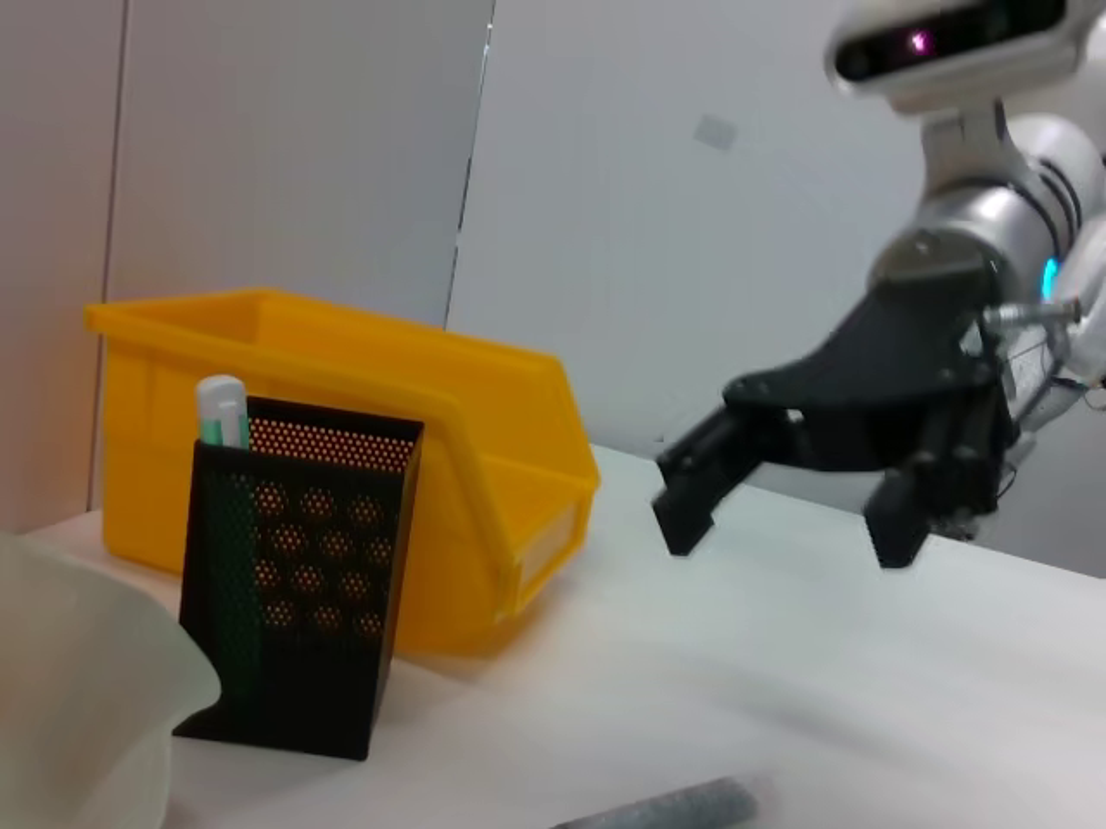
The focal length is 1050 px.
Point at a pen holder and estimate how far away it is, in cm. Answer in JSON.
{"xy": [301, 517], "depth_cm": 35.7}
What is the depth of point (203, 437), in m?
0.352
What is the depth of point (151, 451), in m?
0.484
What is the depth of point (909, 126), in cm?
78.2
